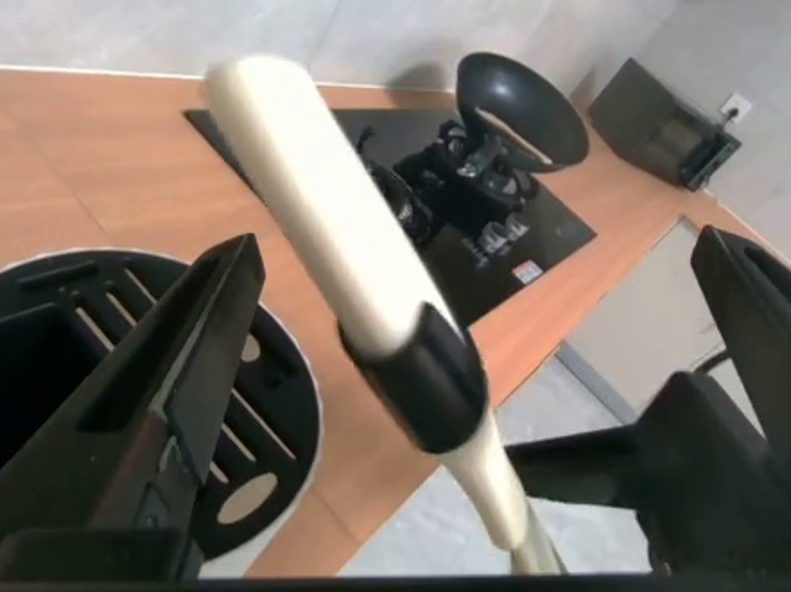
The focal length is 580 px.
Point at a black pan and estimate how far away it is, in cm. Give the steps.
Position in the image: (517, 110)
Edge pixels: (458, 74), (582, 159)
Apparent span = sqrt((582 - 458)^2 + (159 - 74)^2) = 150 px
Actual span: about 26.3 cm
Depth = focal length * actual span / apparent span = 580 * 26.3 / 150 = 101.7 cm
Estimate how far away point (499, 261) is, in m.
0.851
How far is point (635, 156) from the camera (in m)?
1.685
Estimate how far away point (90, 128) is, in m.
0.569
